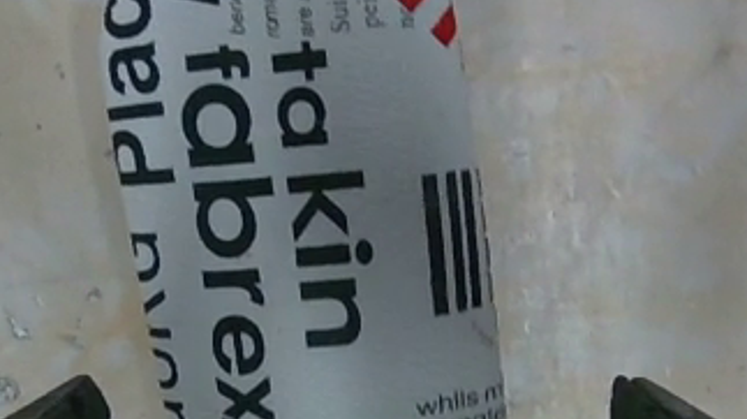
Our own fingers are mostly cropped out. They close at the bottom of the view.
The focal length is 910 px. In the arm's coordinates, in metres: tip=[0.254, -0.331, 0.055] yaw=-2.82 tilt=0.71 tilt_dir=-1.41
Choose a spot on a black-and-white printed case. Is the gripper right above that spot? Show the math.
Black-and-white printed case: at (311, 311)
Where the gripper would land: (358, 399)
Offset right in the image ≈ -0.008 m
Offset up in the image ≈ 0.015 m
Image right, in the arm's axes = (cos(yaw), sin(yaw)) = (cos(-2.82), sin(-2.82)) = (-0.949, -0.316)
Image up, in the arm's axes = (-sin(yaw), cos(yaw)) = (0.316, -0.949)
Move = offset right × image right + offset up × image up = -0.008 × (-0.949, -0.316) + 0.015 × (0.316, -0.949) = (0.012, -0.012) m
New position = tip + move = (0.254, -0.331) + (0.012, -0.012) = (0.266, -0.343) m
Length of the move = √(0.012² + (-0.012)²) = 0.017 m
Lined up (within 0.02 m)? 0.017 < 0.02, so yes
